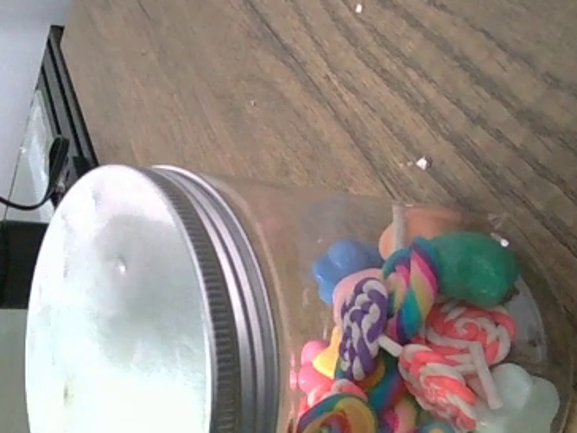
Q: Given the spot at pixel (259, 395) and the spot at pixel (16, 232), return the one farther from the camera.
A: The spot at pixel (16, 232).
Q: What is the true 3D distance from the spot at pixel (292, 168) to the spot at pixel (198, 116)?
A: About 9.6 centimetres.
Q: Is the camera more than 30 centimetres away from the spot at pixel (65, 337)?
A: No.
Q: which one is more distant the spot at pixel (265, 156) or the spot at pixel (198, 116)
A: The spot at pixel (198, 116).
Q: How much is the distance from the spot at pixel (65, 337) to the spot at pixel (16, 232)?
A: About 29.6 centimetres.
Q: What is the distance between the camera and the spot at pixel (569, 427)?
A: About 15.0 centimetres.
Q: For this image, determine the depth of the spot at pixel (292, 168).
A: About 25.6 centimetres.
Q: Distance of the spot at pixel (569, 427) relative to the spot at pixel (259, 395)?
A: About 9.2 centimetres.
